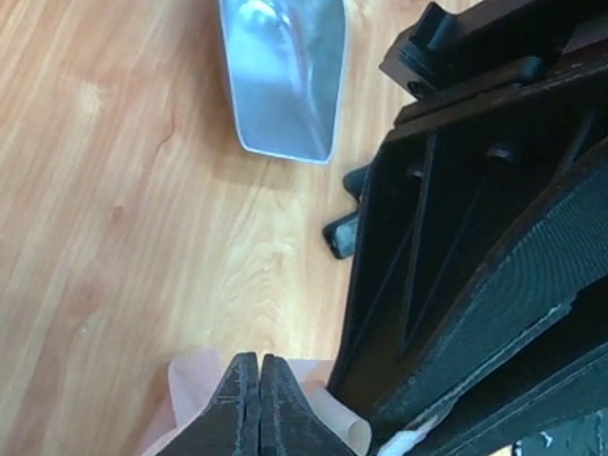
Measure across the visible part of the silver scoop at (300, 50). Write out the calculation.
Physical size: about 7.1 cm
Endpoints: (225, 50), (346, 50)
Size in the image = 346 - 225 = 121 px
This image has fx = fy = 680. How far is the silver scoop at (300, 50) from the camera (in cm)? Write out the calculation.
Depth = focal length * physical size / size in the image = 680 * 7.1 / 121 = 39.9 cm
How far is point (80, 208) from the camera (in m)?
0.34
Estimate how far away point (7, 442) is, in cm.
29.4
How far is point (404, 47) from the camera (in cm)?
14.8
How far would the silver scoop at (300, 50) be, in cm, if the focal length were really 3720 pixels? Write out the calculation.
Depth = focal length * physical size / size in the image = 3720 * 7.1 / 121 = 218.3 cm
